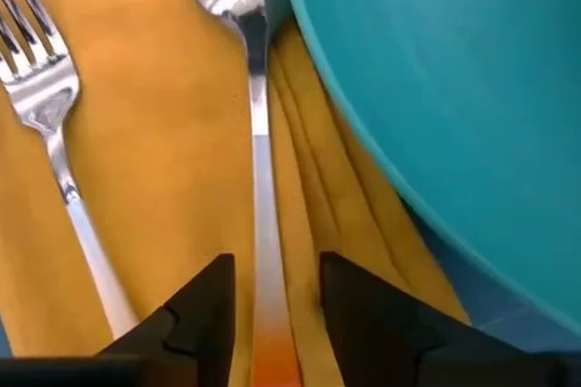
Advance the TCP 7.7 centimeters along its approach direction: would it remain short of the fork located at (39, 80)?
No
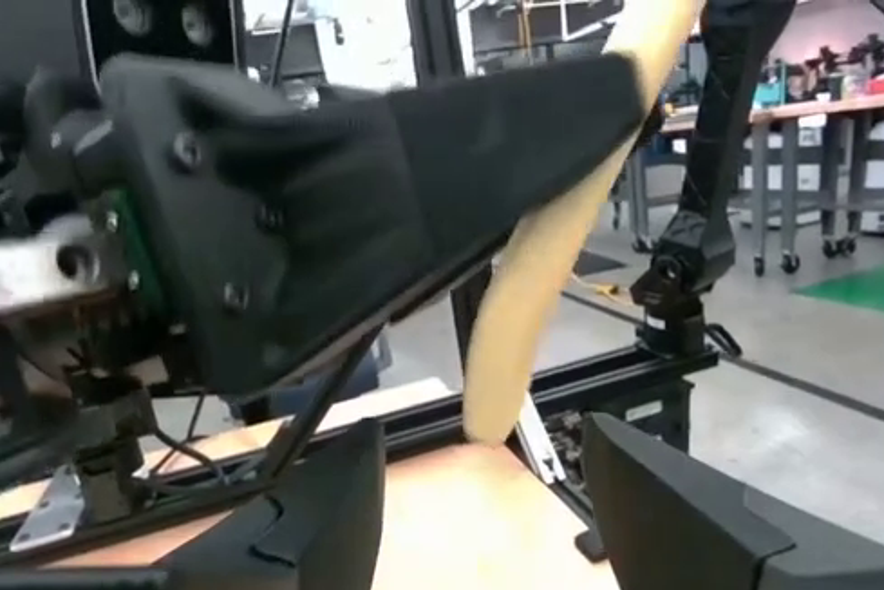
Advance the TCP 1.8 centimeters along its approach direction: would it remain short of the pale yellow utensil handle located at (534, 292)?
No
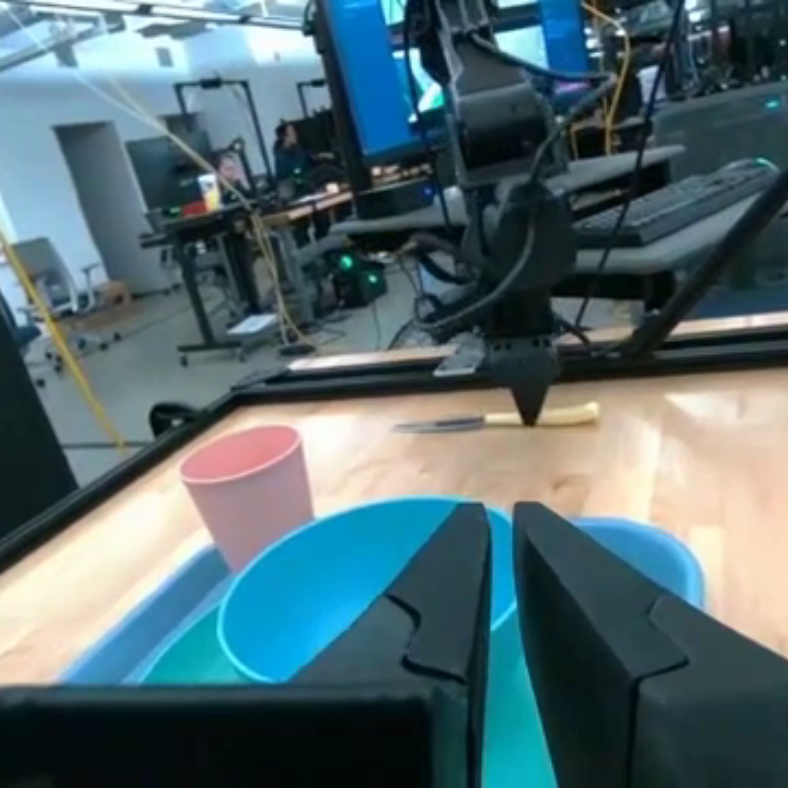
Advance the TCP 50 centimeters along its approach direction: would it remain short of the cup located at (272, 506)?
No
